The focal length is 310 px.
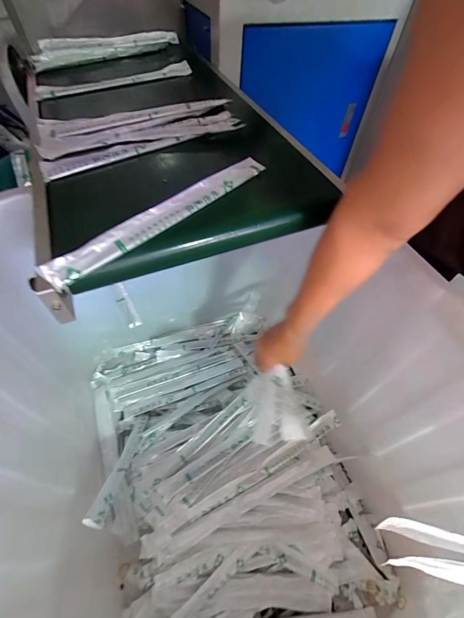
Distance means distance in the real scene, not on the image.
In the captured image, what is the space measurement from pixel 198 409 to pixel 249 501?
20.2 cm

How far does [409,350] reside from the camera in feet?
1.351

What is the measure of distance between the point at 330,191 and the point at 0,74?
72.7cm

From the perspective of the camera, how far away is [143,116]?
45.5 cm

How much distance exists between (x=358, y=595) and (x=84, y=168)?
0.754m

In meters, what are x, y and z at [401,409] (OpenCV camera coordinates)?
(0.250, 0.148, 0.451)

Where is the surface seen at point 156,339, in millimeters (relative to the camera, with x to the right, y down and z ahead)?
(-181, 74, 739)

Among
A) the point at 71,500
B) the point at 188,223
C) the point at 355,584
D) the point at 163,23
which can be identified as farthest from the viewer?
the point at 163,23

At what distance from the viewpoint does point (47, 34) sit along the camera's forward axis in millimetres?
705

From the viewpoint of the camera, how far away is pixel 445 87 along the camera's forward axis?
17.2 cm

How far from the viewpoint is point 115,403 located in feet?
2.118

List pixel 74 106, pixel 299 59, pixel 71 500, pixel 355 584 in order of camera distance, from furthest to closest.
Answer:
pixel 299 59
pixel 74 106
pixel 355 584
pixel 71 500

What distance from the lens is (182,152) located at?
0.429m

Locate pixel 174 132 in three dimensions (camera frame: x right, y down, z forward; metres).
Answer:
(-0.081, -0.249, 0.433)

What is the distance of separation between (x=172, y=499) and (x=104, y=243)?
1.278 ft

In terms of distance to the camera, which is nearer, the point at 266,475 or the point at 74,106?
the point at 266,475

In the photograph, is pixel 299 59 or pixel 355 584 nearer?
pixel 355 584

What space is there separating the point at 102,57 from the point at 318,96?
1.598 feet

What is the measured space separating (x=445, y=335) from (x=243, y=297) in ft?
1.461

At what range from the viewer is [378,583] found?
0.500 m

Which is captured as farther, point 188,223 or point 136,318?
point 136,318

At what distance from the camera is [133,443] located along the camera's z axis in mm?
558

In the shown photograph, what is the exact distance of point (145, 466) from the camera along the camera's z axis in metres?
0.516
